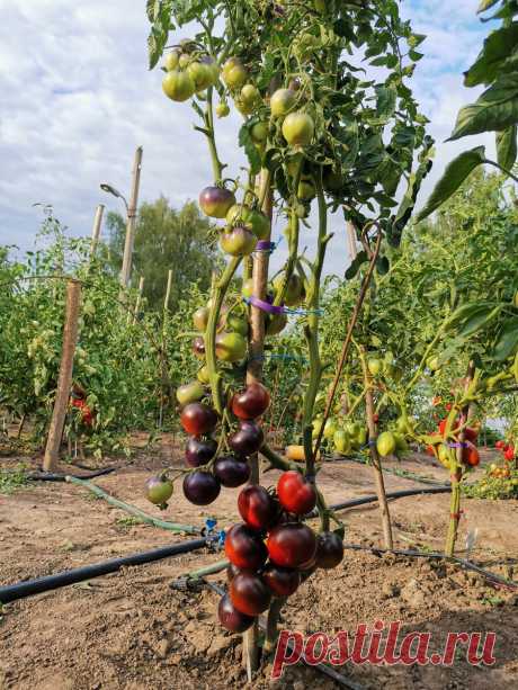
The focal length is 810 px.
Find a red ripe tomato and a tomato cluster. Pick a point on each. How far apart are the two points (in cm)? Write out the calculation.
Red ripe tomato: pixel (292, 545), depth ≈ 98.7 cm
Tomato cluster: pixel (273, 548), depth ≈ 99.6 cm
Offset in the image plane ≈ 2.4 cm
Depth offset = 99.6 - 98.7 = 0.9 cm
Distance = √(offset in the image plane² + depth offset²) = √(2.4² + 0.9²) = 2.6 cm
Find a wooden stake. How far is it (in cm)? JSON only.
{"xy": [257, 377], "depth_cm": 108.1}
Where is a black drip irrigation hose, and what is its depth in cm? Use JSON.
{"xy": [63, 476], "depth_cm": 228.0}
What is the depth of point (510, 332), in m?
0.944
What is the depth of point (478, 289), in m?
1.493
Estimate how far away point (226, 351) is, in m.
1.034
